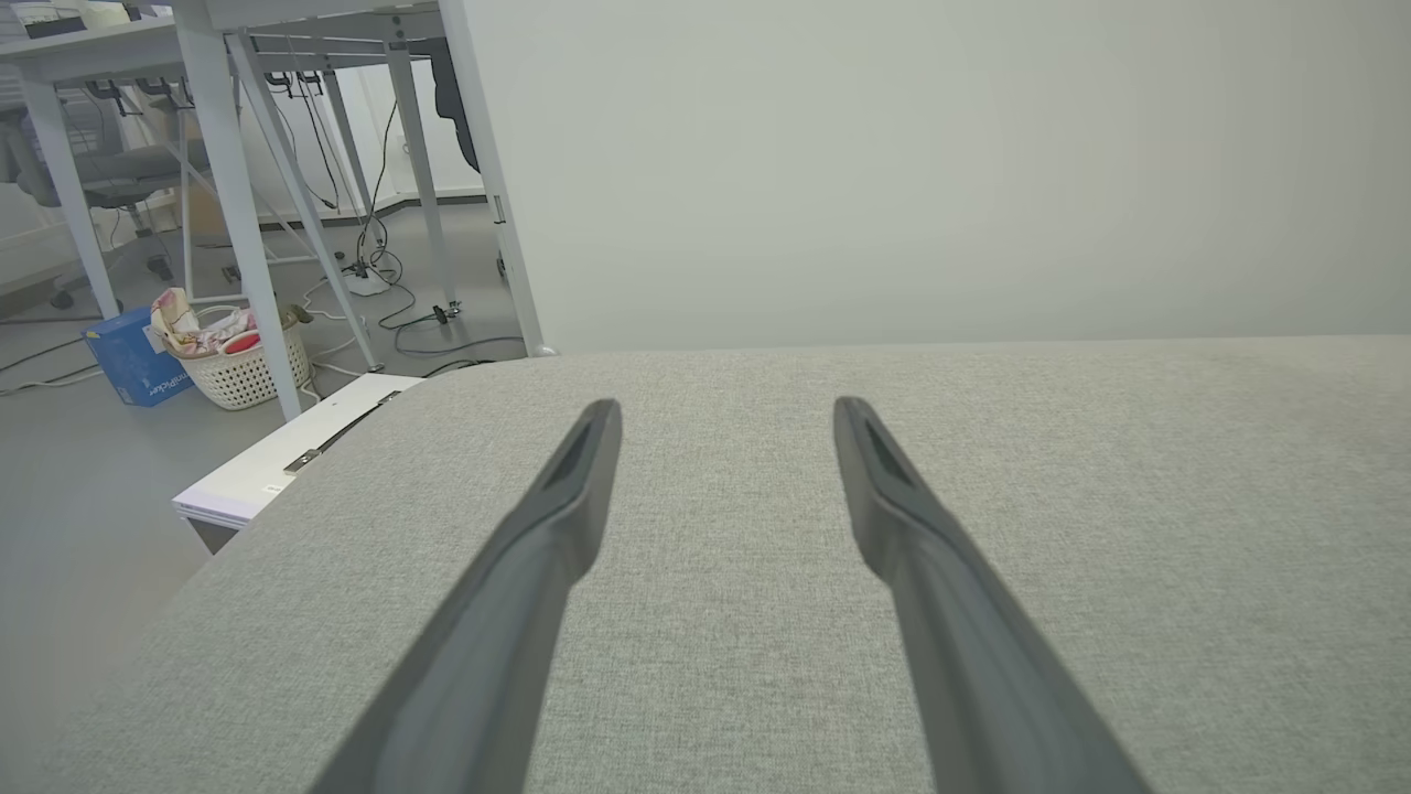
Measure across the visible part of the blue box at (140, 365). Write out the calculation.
Real size ≈ 21.6 cm
Edge pixels: (113, 318), (162, 401)
Apparent size = √((162 − 113)² + (401 − 318)²) = 96 px
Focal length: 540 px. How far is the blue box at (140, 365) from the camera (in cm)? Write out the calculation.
Depth = focal length × real size ÷ apparent size = 540 × 21.6 ÷ 96 = 121.5 cm
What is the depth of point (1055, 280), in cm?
63.0
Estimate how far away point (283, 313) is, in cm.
127.3
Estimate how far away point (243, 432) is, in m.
1.124
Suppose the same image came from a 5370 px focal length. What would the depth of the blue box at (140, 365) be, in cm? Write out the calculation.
Depth = focal length × real size ÷ apparent size = 5370 × 21.6 ÷ 96 = 1208.3 cm
